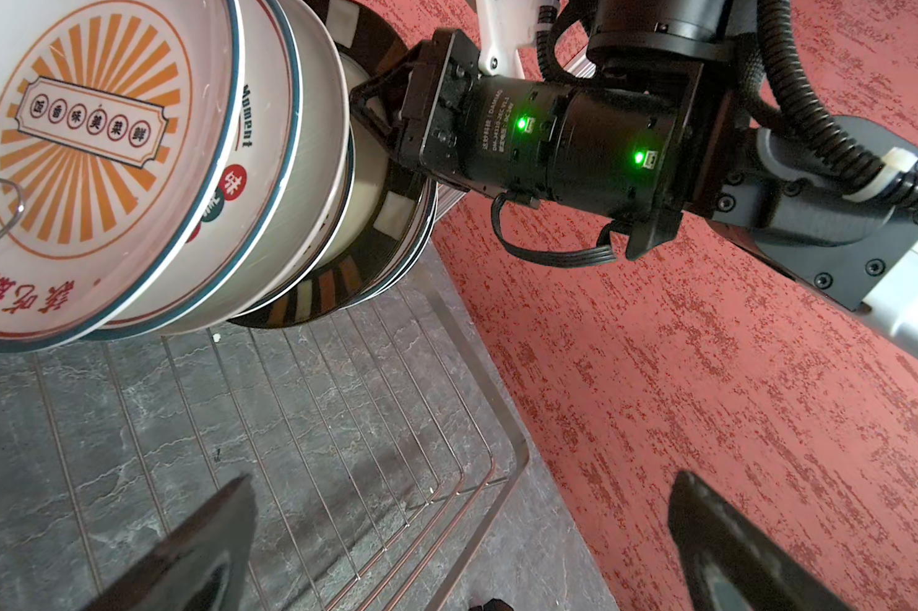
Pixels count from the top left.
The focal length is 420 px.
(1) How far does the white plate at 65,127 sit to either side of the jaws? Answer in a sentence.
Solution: The side-to-side move that centers the gripper on the white plate at 65,127 is 19.3 centimeters to the left.
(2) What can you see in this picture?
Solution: A black robot arm with green lights is reaching its gripper toward a row of patterned dishes standing in a wire rack, with a red mottled surface beside it.
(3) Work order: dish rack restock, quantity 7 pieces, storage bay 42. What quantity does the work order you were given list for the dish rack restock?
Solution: The work order lists a quantity of 7 pieces.
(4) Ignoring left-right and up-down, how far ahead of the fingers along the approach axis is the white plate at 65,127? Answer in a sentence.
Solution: The white plate at 65,127 lies ahead of the gripper tips, along the gripper axis, by 15.2 centimeters.
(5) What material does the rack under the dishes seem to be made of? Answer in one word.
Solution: Metal
